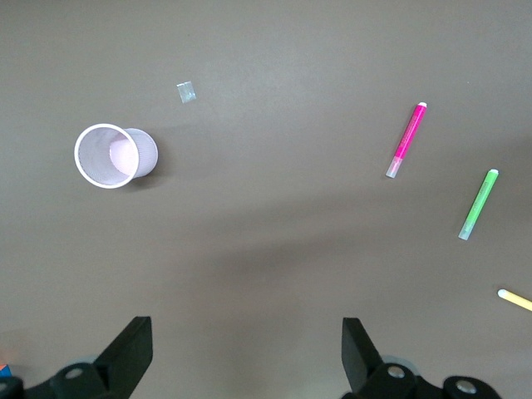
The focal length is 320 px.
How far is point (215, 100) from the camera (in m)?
0.527
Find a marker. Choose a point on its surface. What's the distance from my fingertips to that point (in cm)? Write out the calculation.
Where the fingertips would meet: pixel (248, 324), depth ≈ 16.4 cm
Marker: pixel (420, 110), depth ≈ 52.6 cm
Forward = object depth − fingertip depth = 52.6 − 16.4 = 36.2 cm
Right of the fingertips ≈ 25.9 cm
Down from the fingertips ≈ -21.5 cm
Distance = √(forward² + right² + down²) = √(36.2² + 25.9² + (-21.5)²) = 49.4 cm
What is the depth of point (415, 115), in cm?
52.9
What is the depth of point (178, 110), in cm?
52.9
